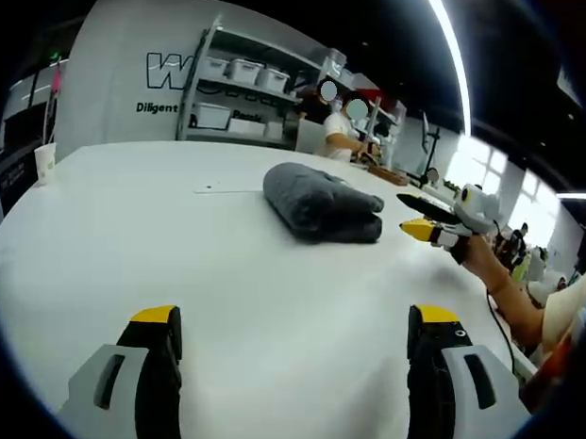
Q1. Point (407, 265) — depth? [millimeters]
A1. 280 millimeters

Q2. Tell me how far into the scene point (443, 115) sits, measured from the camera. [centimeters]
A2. 348.0 centimeters

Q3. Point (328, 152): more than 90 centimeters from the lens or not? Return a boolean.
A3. true

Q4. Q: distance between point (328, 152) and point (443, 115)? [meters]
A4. 4.637 meters

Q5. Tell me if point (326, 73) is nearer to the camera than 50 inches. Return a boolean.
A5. false

